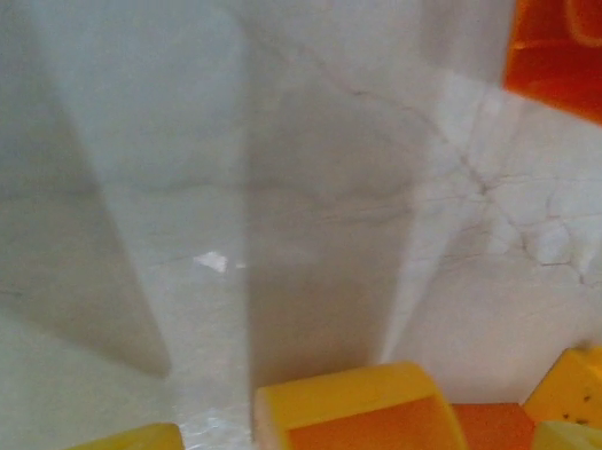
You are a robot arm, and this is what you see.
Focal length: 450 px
If a curtain were drawn across the photo starting from the left edge, would the orange brick at pixel (601, 57) be hidden before the centre is?
no
If an object at the centre and the orange brick at pixel (601, 57) were listed from right to left, would the orange brick at pixel (601, 57) be listed after or before the centre object?
before
